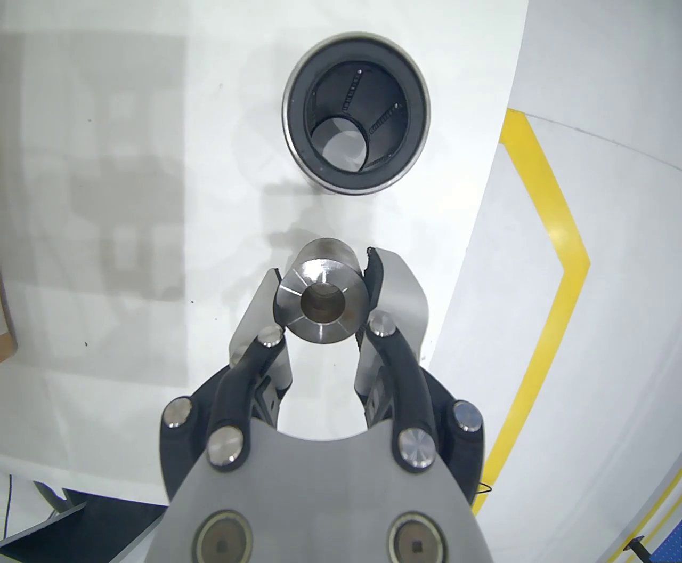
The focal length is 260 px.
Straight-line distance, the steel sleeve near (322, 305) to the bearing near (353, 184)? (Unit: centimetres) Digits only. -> 4.7
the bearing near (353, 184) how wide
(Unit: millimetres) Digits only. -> 51
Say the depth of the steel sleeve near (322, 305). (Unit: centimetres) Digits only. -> 10.0
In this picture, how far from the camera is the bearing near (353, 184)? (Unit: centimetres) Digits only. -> 9.1
